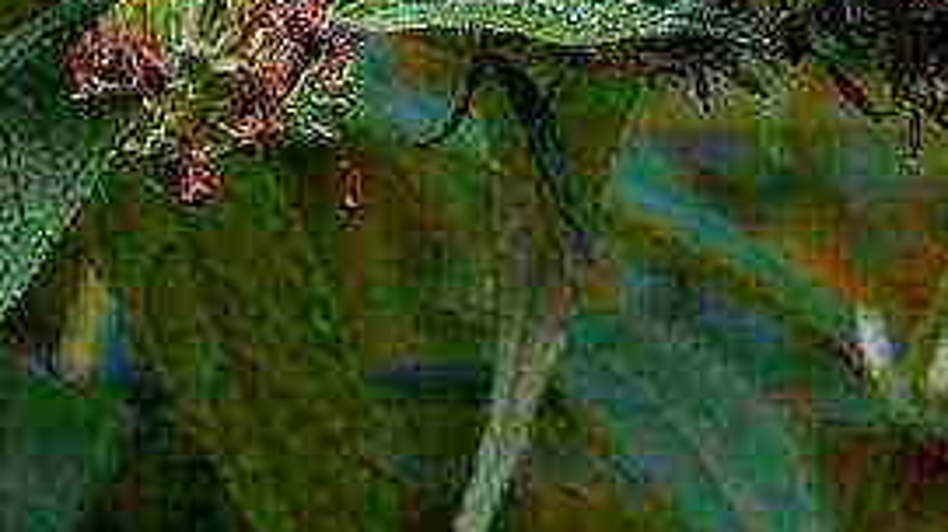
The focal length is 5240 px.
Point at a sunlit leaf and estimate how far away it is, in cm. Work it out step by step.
Position in the image: (522, 8)
Endpoints: (337, 12), (722, 22)
Size in pixels = sqrt((722 - 337)^2 + (22 - 12)^2) = 385 px
Actual size: about 3.1 cm
Depth = focal length * actual size / size in pixels = 5240 * 3.1 / 385 = 42.2 cm
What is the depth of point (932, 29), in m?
0.44
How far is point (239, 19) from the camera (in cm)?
40.3
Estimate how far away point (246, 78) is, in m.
0.40
